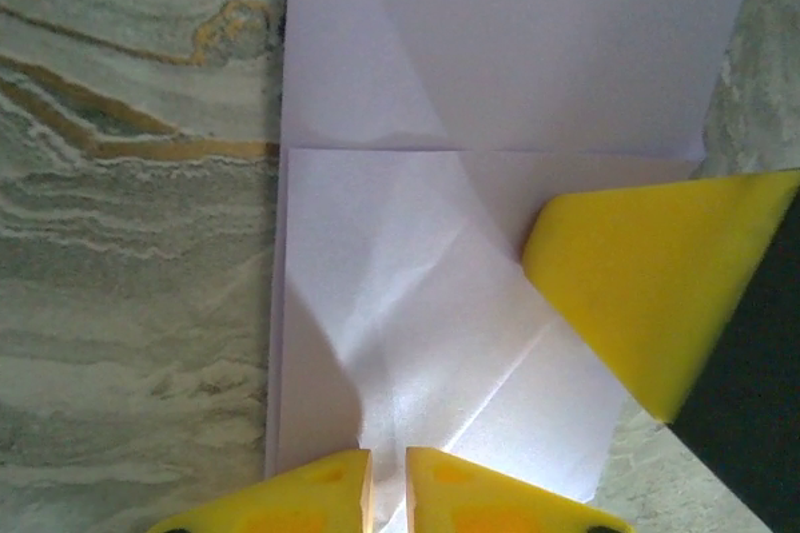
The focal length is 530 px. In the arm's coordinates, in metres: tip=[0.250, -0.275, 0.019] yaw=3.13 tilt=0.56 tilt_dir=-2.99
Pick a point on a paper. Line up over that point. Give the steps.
Paper: at (421, 339)
Going straight down, the gripper lands at: (371, 460)
Gap right in the picture ≈ 0.010 m
Gap up in the picture ≈ 0.022 m
Picture right, in the arm's axes = (cos(yaw), sin(yaw)) = (cos(3.13), sin(3.13)) = (-1.000, 0.012)
Picture up, in the arm's axes = (-sin(yaw), cos(yaw)) = (-0.012, -1.000)
Move = gap right × picture right + gap up × picture up = 0.010 × (-1.000, 0.012) + 0.022 × (-0.012, -1.000) = (-0.010, -0.022) m
Target = tip + move = (0.250, -0.275) + (-0.010, -0.022) = (0.240, -0.297) m
Distance to move = √((-0.010)² + (-0.022)²) = 0.024 m
Lined up to begin with (within 0.02 m)? 0.024 ≥ 0.02, so no
